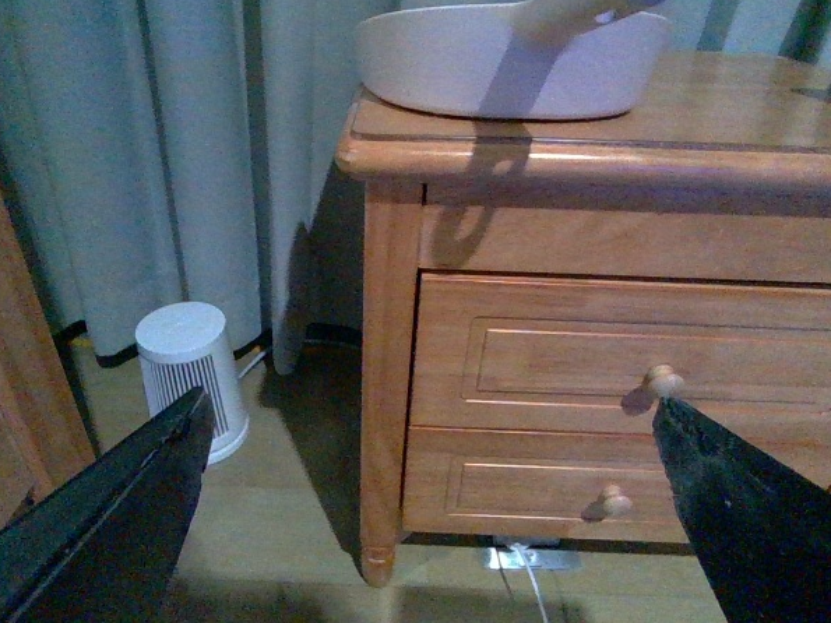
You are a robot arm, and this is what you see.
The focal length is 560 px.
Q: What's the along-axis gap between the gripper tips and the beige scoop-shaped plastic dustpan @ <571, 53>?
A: about 27.1 cm
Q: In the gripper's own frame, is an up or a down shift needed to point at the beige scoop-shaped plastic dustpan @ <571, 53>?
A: up
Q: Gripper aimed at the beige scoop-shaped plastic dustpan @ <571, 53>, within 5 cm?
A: no
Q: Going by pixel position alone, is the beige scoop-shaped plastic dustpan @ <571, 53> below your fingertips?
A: no
